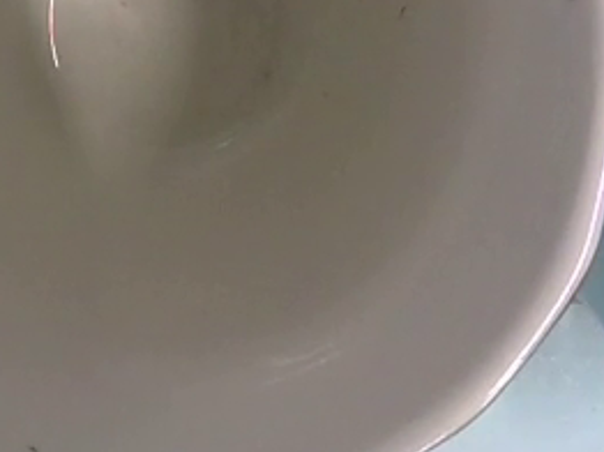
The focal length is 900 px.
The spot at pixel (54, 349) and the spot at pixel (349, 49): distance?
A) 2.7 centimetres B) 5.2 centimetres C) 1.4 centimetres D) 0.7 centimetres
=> B) 5.2 centimetres
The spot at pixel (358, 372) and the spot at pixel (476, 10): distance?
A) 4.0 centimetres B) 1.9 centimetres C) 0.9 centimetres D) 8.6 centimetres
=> A) 4.0 centimetres
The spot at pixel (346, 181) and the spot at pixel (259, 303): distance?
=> 1.8 centimetres.
